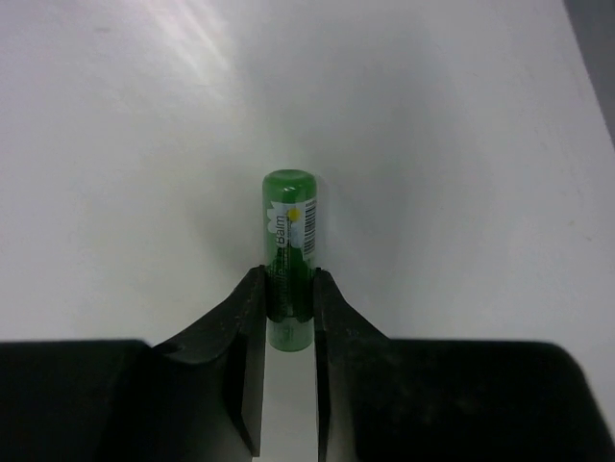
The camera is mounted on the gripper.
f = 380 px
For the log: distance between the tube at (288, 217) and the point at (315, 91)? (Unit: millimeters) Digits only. 47
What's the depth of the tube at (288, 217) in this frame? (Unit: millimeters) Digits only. 125
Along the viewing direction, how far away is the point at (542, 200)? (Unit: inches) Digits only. 6.2
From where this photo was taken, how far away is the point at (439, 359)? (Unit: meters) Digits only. 0.033
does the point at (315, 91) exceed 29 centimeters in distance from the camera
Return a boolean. false
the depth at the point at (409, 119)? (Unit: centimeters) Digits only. 14.1
